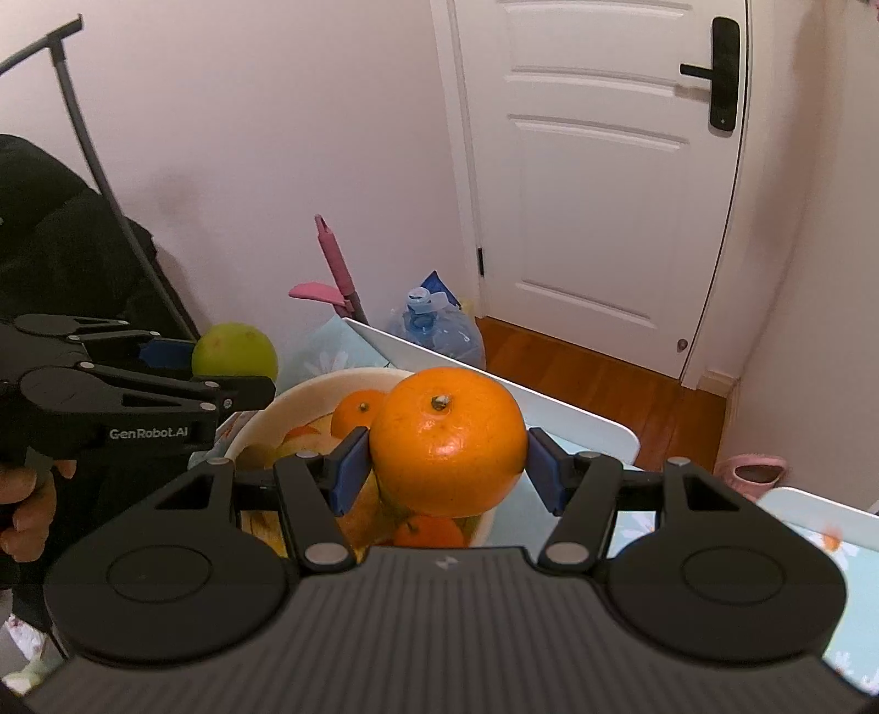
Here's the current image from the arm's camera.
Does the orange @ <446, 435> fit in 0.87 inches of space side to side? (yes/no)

No.

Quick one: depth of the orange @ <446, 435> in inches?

Depth: 4.4 inches.

